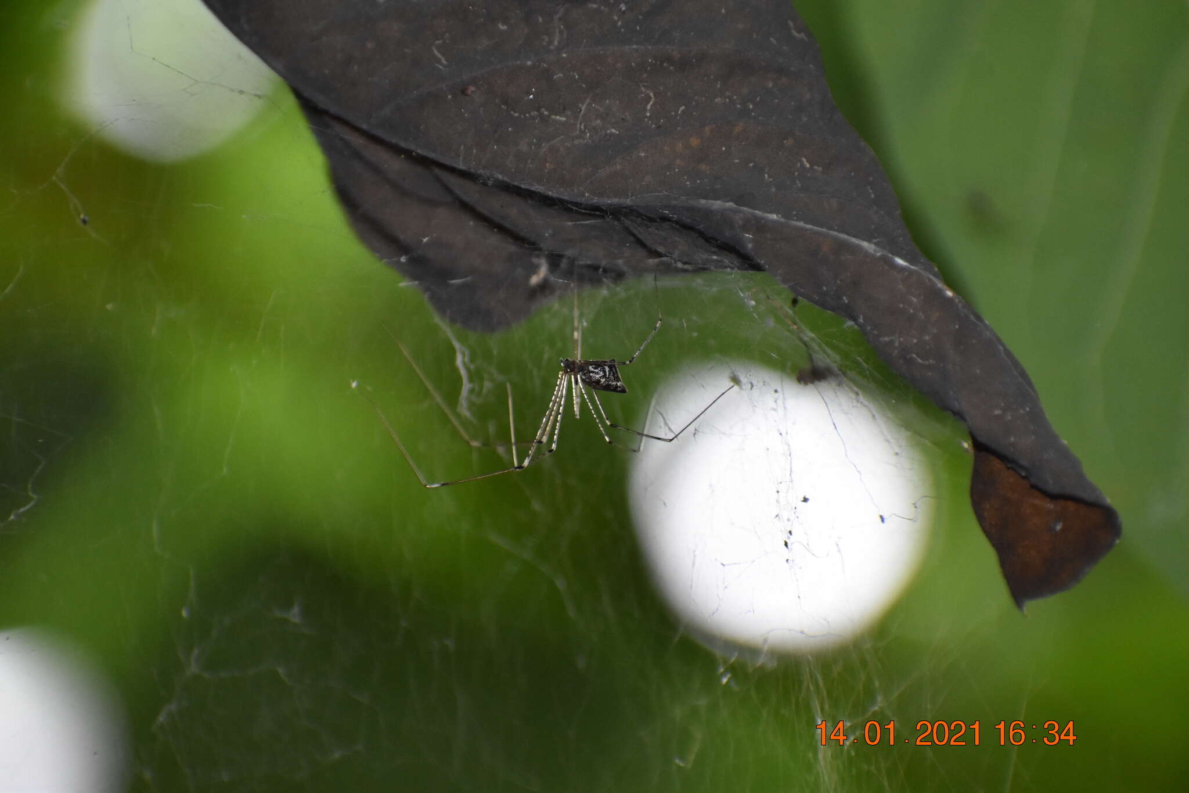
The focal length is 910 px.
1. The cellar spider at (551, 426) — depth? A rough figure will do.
10 centimeters
